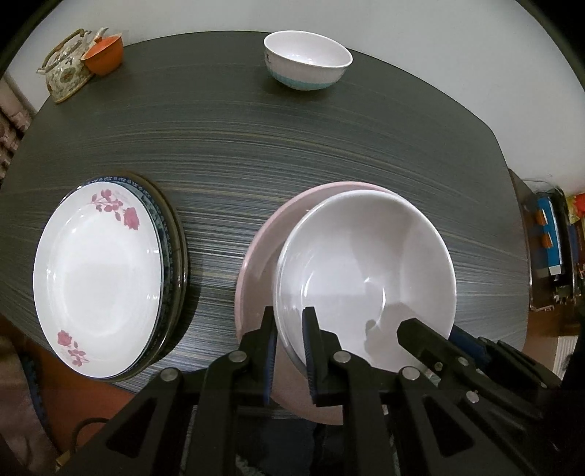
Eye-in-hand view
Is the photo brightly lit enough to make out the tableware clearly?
Yes, it's well lit
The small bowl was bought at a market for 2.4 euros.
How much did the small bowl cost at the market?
2.4 euros
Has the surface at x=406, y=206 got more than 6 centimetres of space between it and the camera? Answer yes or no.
Yes.
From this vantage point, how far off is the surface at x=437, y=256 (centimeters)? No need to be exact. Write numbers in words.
Thirteen centimetres.
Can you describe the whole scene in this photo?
A dark table with a fine striped grain holds several pieces of tableware, including a stack of plates topped by a white one with pink flowers, a small bowl near the far edge, and a large white bowl resting on a pink plate. Black gripper fingers reach in from the bottom right towards the large bowl. A small orange container and a patterned cup-like item sit in the far left corner.
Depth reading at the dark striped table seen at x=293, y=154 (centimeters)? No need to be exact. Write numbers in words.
Twenty centimetres.
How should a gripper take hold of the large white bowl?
Gently, by its rim
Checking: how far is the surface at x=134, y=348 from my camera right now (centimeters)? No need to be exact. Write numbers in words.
Thirteen centimetres.
